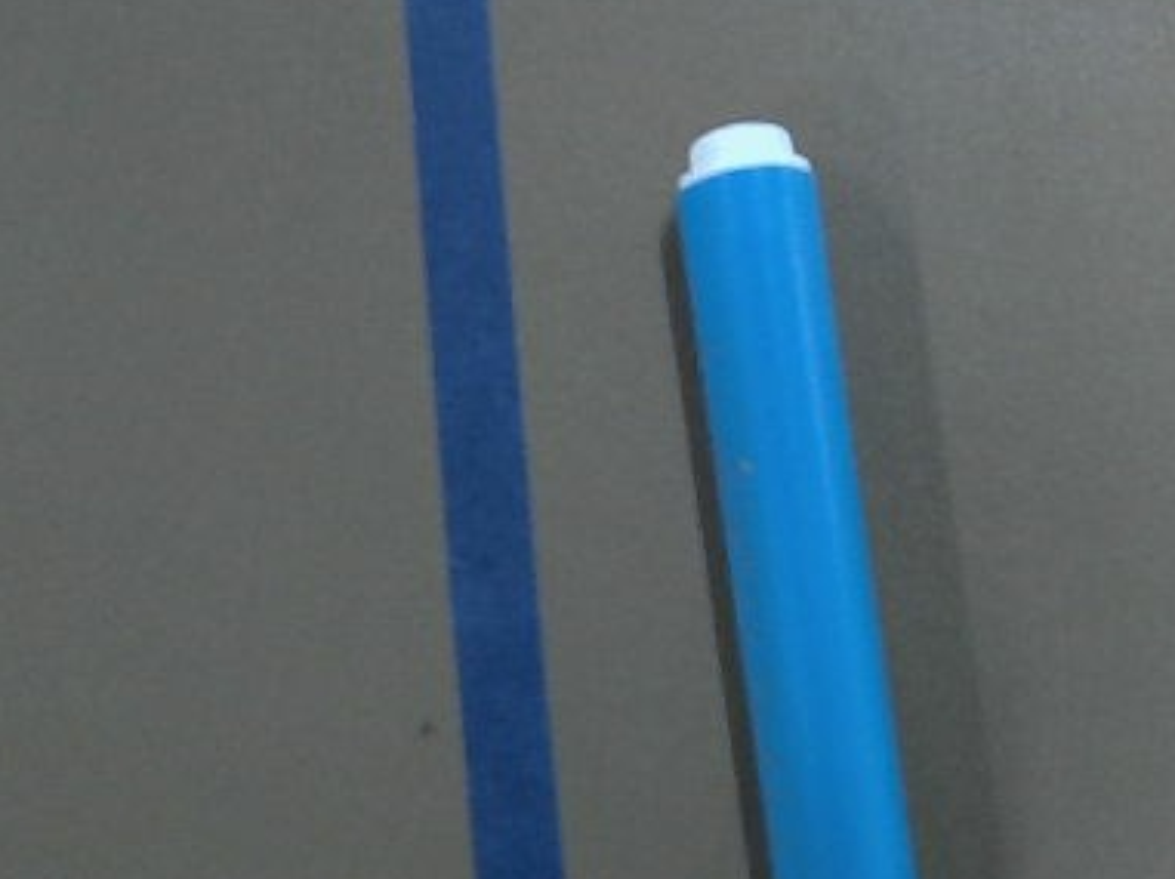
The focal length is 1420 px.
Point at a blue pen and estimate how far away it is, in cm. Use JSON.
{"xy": [754, 245], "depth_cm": 15.4}
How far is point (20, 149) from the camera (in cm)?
16.9
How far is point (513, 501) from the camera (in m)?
0.165
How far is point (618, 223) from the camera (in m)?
0.168
